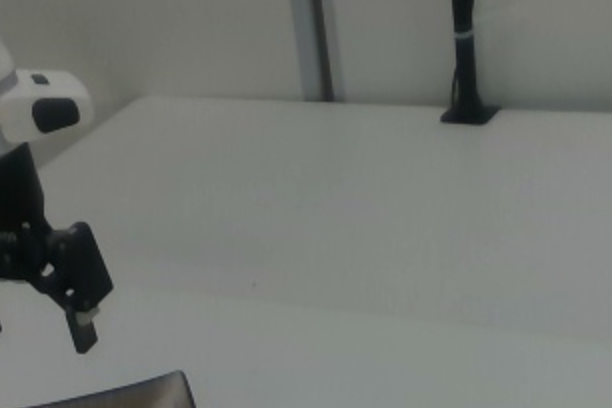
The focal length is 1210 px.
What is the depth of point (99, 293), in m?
0.902
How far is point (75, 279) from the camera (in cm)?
88.8
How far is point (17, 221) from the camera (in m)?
0.871
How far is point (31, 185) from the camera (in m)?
0.876
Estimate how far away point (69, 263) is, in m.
0.881
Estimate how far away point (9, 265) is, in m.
0.896
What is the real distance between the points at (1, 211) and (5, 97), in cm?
8.2
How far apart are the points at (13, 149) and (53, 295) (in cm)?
11.0
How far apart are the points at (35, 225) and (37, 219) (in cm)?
0.5
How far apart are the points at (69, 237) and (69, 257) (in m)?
0.014
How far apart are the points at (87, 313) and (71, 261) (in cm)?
5.8
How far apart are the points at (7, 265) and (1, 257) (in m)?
0.007
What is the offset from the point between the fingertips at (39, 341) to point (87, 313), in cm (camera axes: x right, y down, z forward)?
4.5, -2.1, -3.6
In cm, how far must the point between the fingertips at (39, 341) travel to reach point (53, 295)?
6.7
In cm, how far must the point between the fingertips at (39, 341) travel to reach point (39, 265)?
8.2
